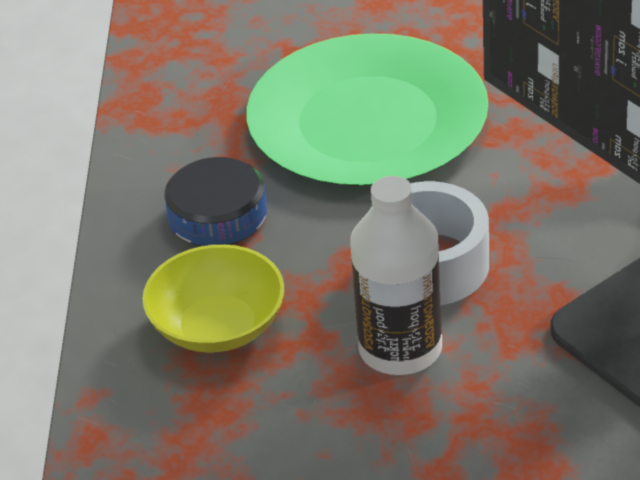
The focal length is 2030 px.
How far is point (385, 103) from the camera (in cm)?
183.6
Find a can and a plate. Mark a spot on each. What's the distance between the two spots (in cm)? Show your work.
Can: at (215, 201), depth: about 170.3 cm
Plate: at (367, 108), depth: about 183.3 cm
Offset in the image plane: about 15.6 cm
Depth offset = 183.3 - 170.3 = 13.0 cm
Distance = sqrt(offset in the image plane^2 + depth offset^2) = sqrt(15.6^2 + 13.0^2) = 20.3 cm
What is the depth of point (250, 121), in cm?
180.7
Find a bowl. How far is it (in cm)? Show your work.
Location: (214, 297)
Edge pixels: (143, 298), (282, 298)
Apparent size = 282 - 143 = 139 px
Real size: about 11.1 cm
Depth = focal length * real size / apparent size = 2030 * 11.1 / 139 = 162.1 cm
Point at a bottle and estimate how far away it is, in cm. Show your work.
Location: (396, 282)
Edge pixels: (353, 277), (438, 273)
Apparent size = sqrt((438 - 353)^2 + (277 - 273)^2) = 85 px
Real size: about 6.4 cm
Depth = focal length * real size / apparent size = 2030 * 6.4 / 85 = 152.8 cm
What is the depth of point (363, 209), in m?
1.74
